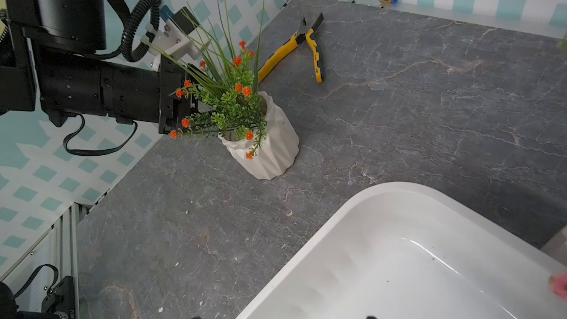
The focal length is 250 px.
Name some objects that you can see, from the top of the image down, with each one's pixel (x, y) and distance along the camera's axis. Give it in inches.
1. yellow pliers: [298, 37]; 18.7 in
2. white potted plant: [257, 132]; 11.1 in

